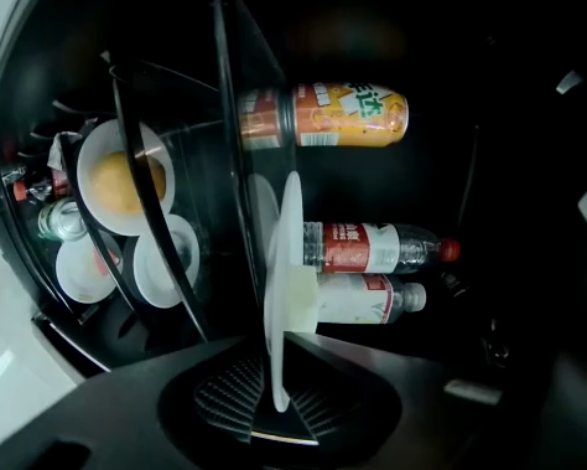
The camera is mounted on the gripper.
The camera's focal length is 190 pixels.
depth reading for the orange drink bottle at (342, 114) - 164 mm.
true distance point (363, 300) to point (323, 122) - 210 mm.
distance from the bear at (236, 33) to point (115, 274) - Not found.
